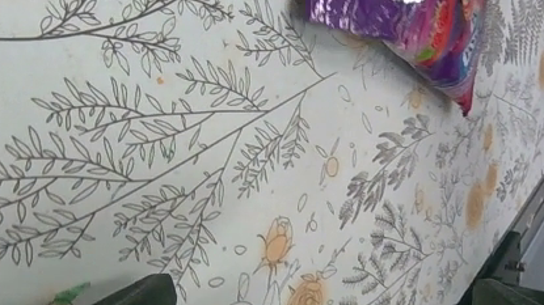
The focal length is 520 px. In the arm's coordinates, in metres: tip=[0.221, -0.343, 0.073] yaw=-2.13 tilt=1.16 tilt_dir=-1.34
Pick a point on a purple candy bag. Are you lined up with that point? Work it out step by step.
Purple candy bag: pixel (422, 7)
Where the gripper would land if lowered vertically: (200, 266)
Error right in the picture ≈ 0.102 m
Error up in the picture ≈ 0.101 m
Picture right, in the arm's axes = (cos(yaw), sin(yaw)) = (cos(-2.13), sin(-2.13)) = (-0.531, -0.848)
Picture up, in the arm's axes = (-sin(yaw), cos(yaw)) = (0.848, -0.531)
Move = error right × picture right + error up × picture up = 0.102 × (-0.531, -0.848) + 0.101 × (0.848, -0.531) = (0.031, -0.140) m
New position = tip + move = (0.221, -0.343) + (0.031, -0.140) = (0.252, -0.483) m
Length of the move = √(0.031² + (-0.140)²) = 0.143 m
Lined up (within 0.02 m)? 0.143 ≥ 0.02, so no
